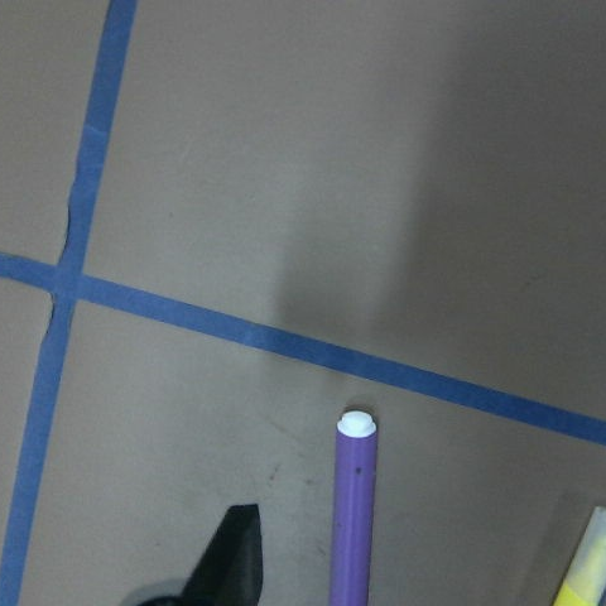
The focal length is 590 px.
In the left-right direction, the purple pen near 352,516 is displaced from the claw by 2.8 centimetres to the left.
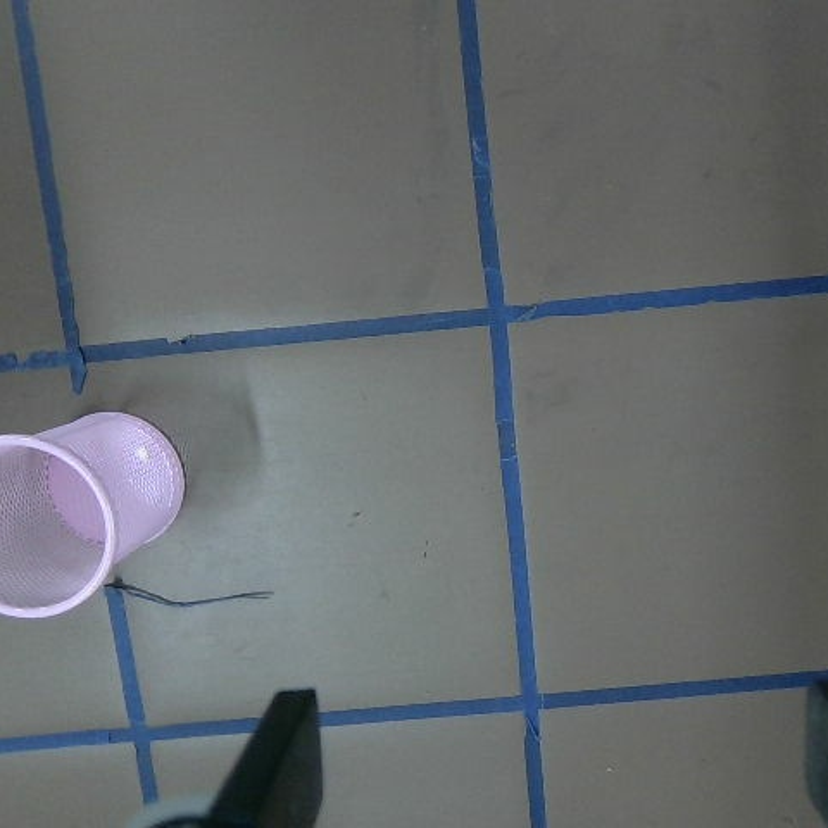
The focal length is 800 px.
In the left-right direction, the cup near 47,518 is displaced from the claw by 27.1 centimetres to the left.
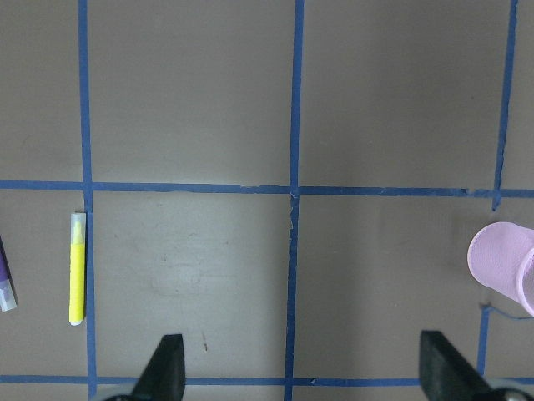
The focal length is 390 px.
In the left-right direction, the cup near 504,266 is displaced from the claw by 22.7 centimetres to the right.
